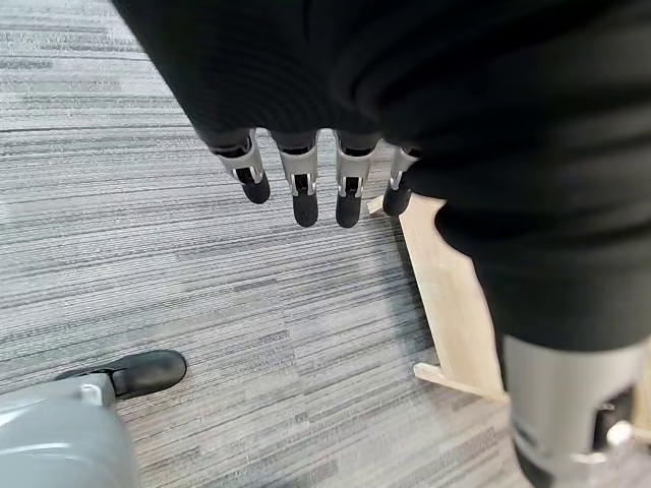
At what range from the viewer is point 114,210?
520mm

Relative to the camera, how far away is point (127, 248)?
1.704ft

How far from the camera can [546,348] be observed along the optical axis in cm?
6.6

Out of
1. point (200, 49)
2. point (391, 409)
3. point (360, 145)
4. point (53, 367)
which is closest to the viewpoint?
point (200, 49)

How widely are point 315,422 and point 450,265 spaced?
0.388m

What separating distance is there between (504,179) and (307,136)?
0.268 ft

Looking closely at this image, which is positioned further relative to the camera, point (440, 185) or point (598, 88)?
point (440, 185)

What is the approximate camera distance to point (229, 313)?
22.10 inches

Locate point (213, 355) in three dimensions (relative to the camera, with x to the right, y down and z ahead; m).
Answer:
(-0.205, 0.161, 0.547)

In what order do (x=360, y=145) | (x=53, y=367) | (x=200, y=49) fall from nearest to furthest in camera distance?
(x=200, y=49), (x=360, y=145), (x=53, y=367)

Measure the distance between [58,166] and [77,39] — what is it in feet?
0.744

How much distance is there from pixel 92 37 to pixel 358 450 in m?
0.899

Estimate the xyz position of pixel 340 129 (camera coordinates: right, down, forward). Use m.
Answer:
(0.002, -0.037, 0.088)

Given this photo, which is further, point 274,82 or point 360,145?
point 360,145

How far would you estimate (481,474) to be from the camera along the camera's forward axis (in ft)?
2.499

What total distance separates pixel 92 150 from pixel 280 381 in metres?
0.507

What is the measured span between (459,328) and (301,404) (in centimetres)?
32.3

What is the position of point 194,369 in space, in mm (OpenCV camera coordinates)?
(-232, 181, 537)

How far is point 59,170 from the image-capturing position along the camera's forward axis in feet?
1.644

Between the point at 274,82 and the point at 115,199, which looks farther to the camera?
the point at 115,199

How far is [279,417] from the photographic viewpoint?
582 millimetres

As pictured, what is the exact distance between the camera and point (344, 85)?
0.063 metres

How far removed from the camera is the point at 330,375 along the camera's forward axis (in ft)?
2.041
